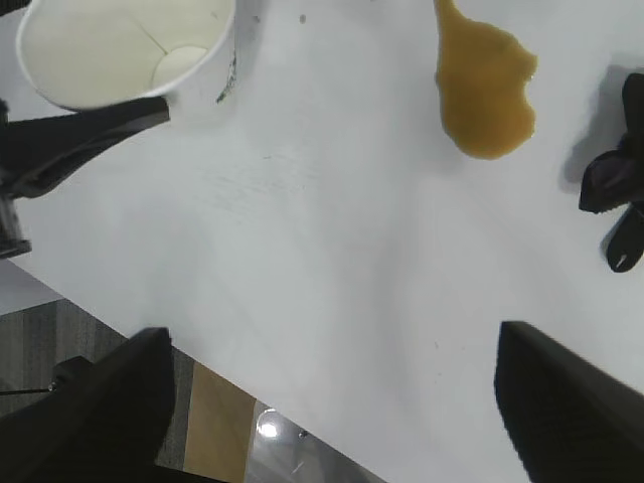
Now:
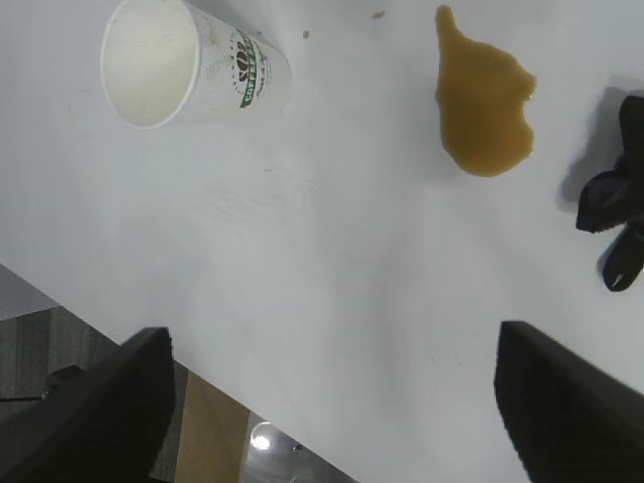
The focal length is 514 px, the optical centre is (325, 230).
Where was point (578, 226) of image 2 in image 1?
[581, 207]
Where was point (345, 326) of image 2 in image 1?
[348, 312]
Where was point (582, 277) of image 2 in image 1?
[585, 258]
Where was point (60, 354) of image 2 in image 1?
[67, 346]
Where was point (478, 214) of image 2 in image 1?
[480, 198]
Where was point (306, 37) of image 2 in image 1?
[302, 22]
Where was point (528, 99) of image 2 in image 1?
[530, 79]
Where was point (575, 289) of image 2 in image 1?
[578, 271]
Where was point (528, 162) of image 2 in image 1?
[530, 143]
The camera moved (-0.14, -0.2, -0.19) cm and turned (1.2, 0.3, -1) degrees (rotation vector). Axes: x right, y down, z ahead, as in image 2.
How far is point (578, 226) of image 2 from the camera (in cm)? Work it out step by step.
Match in image 1: (581, 207)
Lens distortion: small
Without the rotation = (581, 207) rotated by (-1.2, -0.3, 1) degrees = (578, 222)
Disparity in y = 222 - 226 = -4 px, too small to triangulate
Estimated depth ~ 27.7 cm
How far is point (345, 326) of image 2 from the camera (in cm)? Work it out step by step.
Match in image 1: (348, 312)
Lens distortion: small
Without the rotation = (348, 312) rotated by (-1.2, -0.3, 1) degrees = (344, 323)
Disparity in y = 323 - 326 = -3 px, too small to triangulate
Estimated depth ~ 38.8 cm
